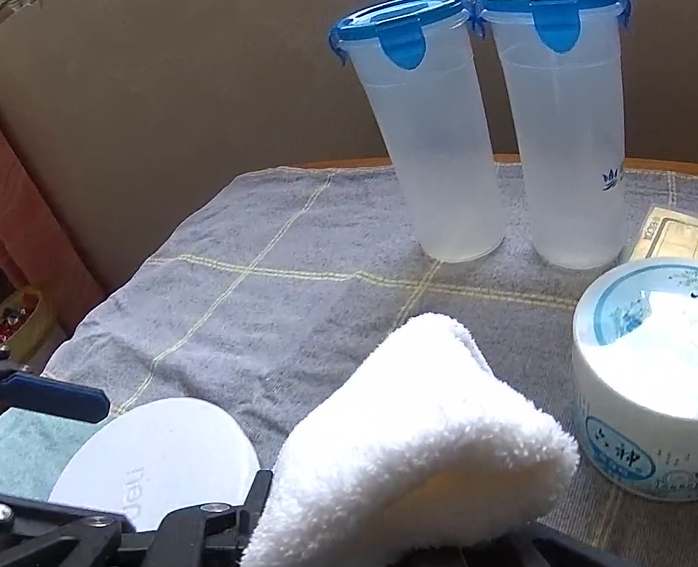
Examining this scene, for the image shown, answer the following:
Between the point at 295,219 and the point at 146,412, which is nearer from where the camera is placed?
the point at 146,412

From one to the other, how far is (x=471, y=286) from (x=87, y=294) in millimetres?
1324

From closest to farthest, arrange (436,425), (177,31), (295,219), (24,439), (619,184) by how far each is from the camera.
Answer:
(436,425)
(619,184)
(24,439)
(295,219)
(177,31)

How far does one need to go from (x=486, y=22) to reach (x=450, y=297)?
0.17 m

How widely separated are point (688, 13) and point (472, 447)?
612 mm

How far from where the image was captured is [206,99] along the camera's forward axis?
2.759 feet

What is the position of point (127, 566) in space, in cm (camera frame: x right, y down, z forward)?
(-3.7, 4.7, 7.7)

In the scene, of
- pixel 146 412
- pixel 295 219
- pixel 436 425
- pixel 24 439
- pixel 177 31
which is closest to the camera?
pixel 436 425

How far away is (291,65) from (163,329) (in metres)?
0.49

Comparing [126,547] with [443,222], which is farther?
[443,222]

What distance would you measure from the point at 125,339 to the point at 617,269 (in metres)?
0.35

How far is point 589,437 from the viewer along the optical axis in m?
0.20

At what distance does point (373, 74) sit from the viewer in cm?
28.5

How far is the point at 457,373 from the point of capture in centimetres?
8.4

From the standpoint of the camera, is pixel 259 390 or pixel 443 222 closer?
pixel 259 390

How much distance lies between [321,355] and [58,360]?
24.4 cm

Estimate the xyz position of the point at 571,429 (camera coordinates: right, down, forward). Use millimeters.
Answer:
(105, 64, 230)

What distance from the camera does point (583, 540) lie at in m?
0.18

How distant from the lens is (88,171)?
110.7cm

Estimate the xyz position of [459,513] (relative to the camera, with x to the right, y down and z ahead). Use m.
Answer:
(0.017, 0.034, 0.075)

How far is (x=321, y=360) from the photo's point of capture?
0.32 meters

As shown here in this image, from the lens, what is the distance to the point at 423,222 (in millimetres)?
355

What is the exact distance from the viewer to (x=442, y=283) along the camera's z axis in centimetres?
34.4
